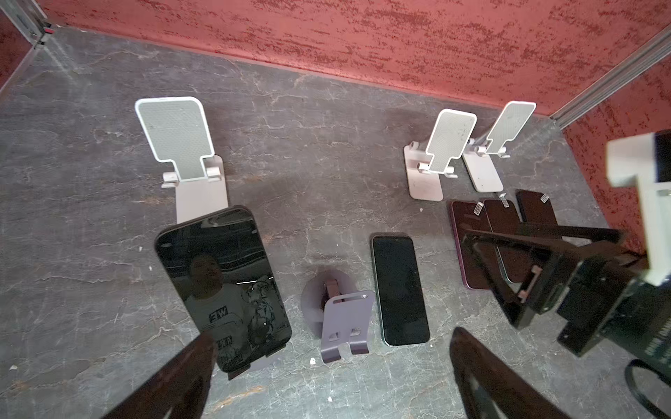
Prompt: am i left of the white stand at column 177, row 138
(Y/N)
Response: N

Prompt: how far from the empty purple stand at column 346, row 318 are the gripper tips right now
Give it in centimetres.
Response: Roughly 18.5 cm

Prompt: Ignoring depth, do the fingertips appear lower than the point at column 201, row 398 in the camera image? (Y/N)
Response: N

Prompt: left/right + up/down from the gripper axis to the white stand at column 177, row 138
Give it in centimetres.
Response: 18.4 cm left; 3.0 cm up

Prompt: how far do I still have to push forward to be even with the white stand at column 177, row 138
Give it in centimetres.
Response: Roughly 22.1 cm

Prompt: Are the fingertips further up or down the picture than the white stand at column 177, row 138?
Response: Down

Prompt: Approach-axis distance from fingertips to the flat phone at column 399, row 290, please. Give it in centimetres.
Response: Roughly 19.5 cm

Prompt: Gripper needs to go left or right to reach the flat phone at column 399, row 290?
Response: Right

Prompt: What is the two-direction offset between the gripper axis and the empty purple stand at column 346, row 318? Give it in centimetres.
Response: 1.6 cm right; 13.8 cm down

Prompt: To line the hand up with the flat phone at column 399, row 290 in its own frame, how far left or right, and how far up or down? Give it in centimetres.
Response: 9.8 cm right; 17.1 cm down

